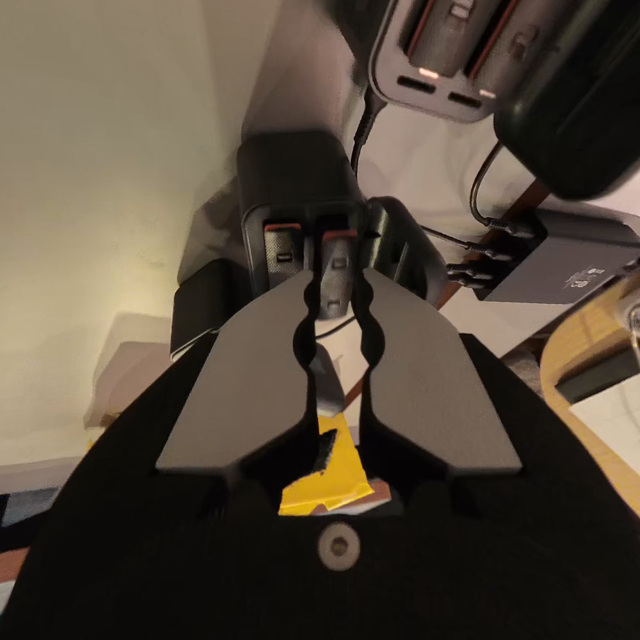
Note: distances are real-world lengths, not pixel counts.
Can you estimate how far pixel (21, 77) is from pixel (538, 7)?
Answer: Roughly 15.9 cm
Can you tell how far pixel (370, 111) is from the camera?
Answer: Roughly 13.4 cm
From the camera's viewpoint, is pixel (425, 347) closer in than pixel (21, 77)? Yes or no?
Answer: Yes
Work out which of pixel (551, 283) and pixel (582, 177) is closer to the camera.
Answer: Pixel (582, 177)
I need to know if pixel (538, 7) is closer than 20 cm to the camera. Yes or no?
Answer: Yes
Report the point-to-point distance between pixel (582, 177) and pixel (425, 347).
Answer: Roughly 6.4 cm
